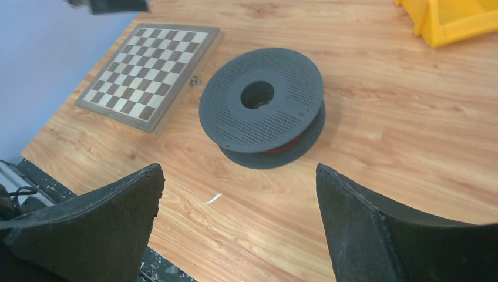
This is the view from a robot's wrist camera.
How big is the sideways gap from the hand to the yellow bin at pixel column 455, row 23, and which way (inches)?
Right 12.3 inches.
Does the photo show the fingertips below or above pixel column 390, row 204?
Above.
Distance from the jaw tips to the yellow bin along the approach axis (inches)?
About 11.3 inches.
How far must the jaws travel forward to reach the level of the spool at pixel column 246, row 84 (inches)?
About 9.7 inches.
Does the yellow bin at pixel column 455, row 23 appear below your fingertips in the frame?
No.
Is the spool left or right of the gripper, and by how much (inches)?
Right 0.2 inches.
